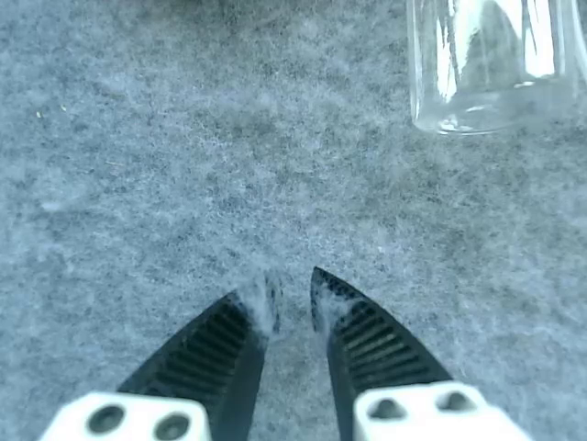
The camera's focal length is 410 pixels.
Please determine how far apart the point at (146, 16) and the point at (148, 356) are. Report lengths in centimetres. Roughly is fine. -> 11
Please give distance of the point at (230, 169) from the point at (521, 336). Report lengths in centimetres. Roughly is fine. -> 11
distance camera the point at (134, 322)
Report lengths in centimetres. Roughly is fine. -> 13
